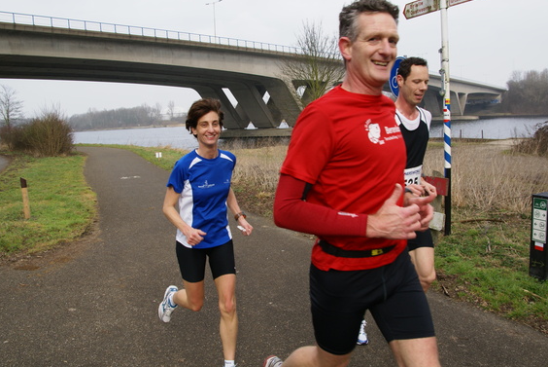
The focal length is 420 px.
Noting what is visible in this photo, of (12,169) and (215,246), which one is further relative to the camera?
(12,169)

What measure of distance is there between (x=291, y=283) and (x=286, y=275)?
318 millimetres

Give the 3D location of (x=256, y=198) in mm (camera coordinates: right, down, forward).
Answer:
(-453, 366, 10613)

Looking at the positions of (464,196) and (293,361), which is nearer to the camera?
(293,361)

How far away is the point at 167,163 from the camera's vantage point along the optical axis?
20182 millimetres

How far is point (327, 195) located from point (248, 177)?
1106 cm

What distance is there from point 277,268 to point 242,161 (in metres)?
10.0

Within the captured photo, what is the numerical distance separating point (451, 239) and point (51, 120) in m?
28.2

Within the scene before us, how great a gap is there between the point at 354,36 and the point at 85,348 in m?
3.37

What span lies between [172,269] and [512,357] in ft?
13.5

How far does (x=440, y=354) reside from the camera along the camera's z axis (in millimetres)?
3387

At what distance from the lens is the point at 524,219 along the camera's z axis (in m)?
7.22

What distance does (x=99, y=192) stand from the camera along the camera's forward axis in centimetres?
1296

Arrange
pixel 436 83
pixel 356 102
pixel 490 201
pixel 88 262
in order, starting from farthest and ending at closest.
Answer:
pixel 436 83, pixel 490 201, pixel 88 262, pixel 356 102

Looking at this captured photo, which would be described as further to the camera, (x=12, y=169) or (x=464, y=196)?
(x=12, y=169)

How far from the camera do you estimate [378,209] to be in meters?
1.86

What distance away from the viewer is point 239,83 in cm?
4681

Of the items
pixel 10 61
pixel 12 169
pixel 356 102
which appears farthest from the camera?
pixel 10 61

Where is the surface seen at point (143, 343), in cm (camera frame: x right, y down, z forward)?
(-115, 140, 372)

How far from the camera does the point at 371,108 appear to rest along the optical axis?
1892 millimetres

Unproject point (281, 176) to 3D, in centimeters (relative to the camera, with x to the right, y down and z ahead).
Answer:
(3, -3, 177)

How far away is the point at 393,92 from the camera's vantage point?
22.0 feet

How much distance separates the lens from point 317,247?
2.05 metres
